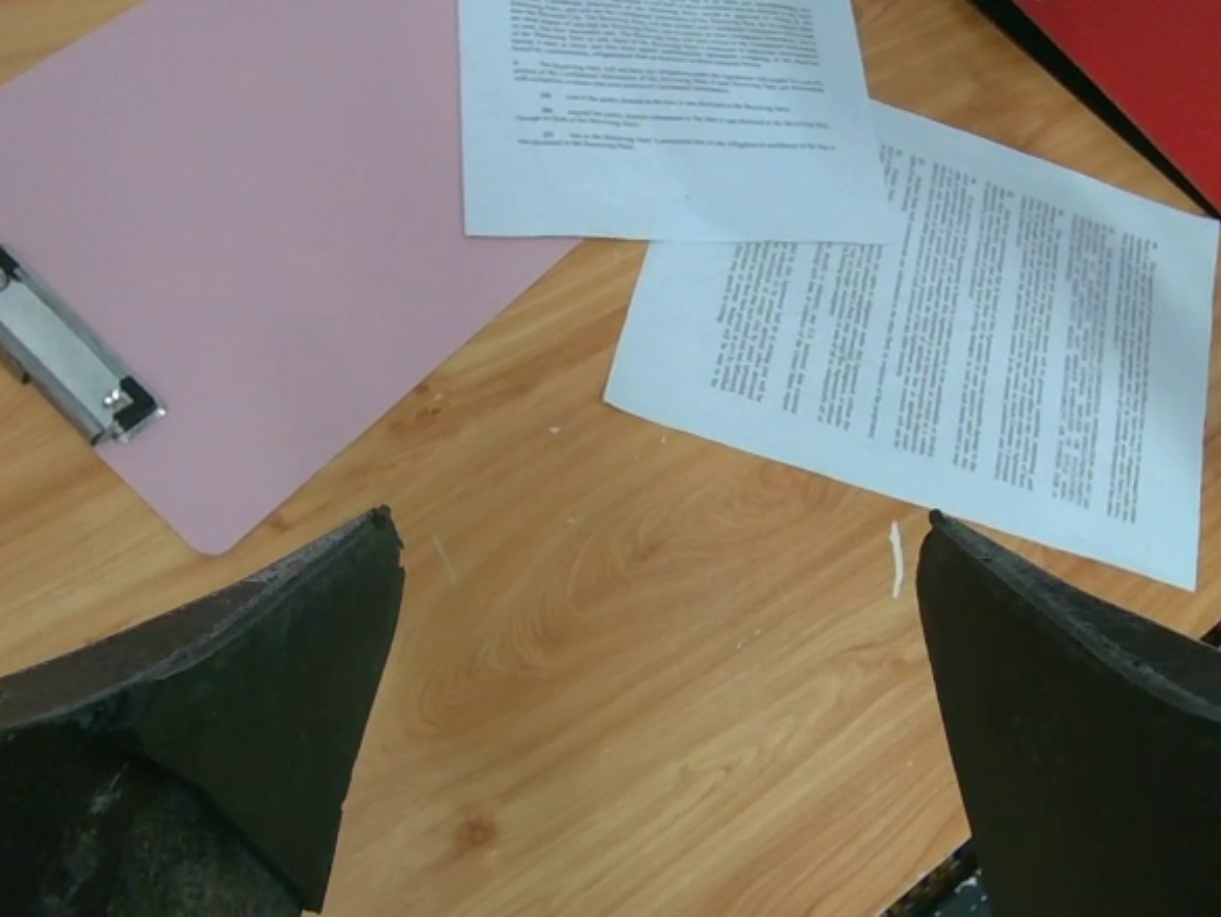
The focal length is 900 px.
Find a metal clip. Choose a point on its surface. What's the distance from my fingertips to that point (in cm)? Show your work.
Where the fingertips would meet: pixel (657, 531), depth ≈ 14.9 cm
Metal clip: pixel (48, 340), depth ≈ 35.2 cm
Forward = object depth − fingertip depth = 35.2 − 14.9 = 20.3 cm
Right of the fingertips ≈ -24.2 cm
Down from the fingertips ≈ -5.1 cm
Total distance = √(forward² + right² + down²) = √(20.3² + (-24.2)² + (-5.1)²) = 32.0 cm
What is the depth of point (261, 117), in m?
0.401
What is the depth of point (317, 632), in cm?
11.2
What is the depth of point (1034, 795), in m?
0.102
